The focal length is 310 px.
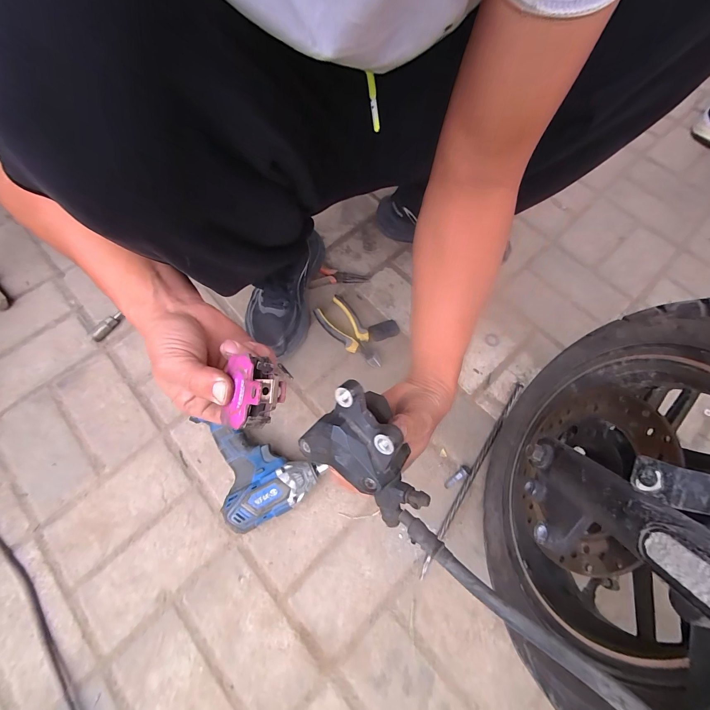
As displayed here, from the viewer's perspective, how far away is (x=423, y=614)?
40.8 cm

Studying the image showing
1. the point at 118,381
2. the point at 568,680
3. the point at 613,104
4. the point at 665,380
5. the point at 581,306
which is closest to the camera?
the point at 568,680

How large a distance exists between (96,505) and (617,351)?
0.70 meters

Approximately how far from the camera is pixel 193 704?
36.8 centimetres

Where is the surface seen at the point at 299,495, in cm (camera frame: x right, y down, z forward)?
(-7.4, 18.9, 41.4)

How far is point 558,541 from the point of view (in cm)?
24.4

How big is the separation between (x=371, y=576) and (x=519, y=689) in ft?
0.70

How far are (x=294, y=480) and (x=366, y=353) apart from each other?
0.23 metres

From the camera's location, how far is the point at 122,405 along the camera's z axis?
0.50m

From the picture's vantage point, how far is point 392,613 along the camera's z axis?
0.41 metres

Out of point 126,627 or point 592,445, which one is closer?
point 592,445

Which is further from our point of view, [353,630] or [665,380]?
[353,630]

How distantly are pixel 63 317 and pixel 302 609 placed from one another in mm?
623

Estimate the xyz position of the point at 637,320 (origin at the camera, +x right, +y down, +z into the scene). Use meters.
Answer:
(0.290, -0.035, 0.315)

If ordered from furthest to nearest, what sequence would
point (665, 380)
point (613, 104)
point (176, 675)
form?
1. point (176, 675)
2. point (665, 380)
3. point (613, 104)

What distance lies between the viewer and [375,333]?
0.55m

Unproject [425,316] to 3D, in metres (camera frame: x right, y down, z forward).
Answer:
(0.074, -0.040, 0.319)

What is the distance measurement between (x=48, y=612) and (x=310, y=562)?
33.7 centimetres

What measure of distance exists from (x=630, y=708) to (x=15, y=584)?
2.121ft

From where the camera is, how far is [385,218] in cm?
61.1

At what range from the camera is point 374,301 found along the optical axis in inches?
23.05

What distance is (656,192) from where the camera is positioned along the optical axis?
72.4 centimetres
